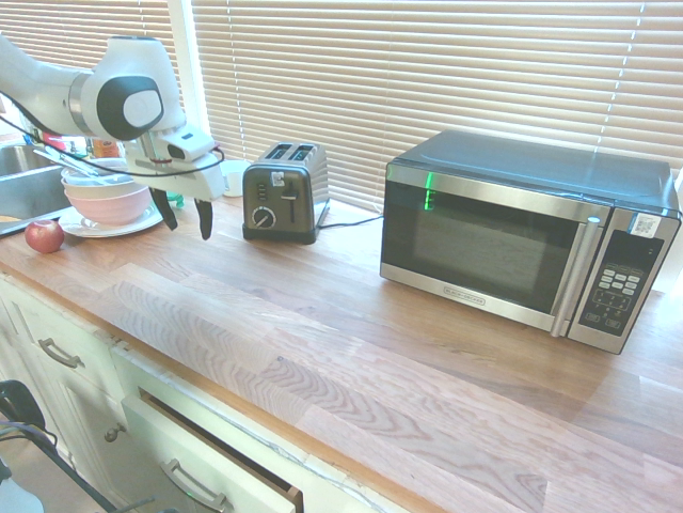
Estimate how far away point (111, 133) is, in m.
0.59
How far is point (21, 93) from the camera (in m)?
0.57
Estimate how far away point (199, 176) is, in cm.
71.6
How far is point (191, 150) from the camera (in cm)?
67.8
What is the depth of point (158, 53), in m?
0.63
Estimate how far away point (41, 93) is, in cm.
58.3
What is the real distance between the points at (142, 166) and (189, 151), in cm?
15.2
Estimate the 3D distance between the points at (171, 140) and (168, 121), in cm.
3.0
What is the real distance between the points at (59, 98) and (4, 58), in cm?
6.9
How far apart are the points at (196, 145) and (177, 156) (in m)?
0.04
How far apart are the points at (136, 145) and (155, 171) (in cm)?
5.3
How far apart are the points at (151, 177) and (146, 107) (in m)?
0.20
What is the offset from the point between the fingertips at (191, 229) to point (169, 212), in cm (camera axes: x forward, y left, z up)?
-1.0, 4.0, 3.3
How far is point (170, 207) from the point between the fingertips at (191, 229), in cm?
5.7
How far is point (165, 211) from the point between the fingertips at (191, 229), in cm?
5.9
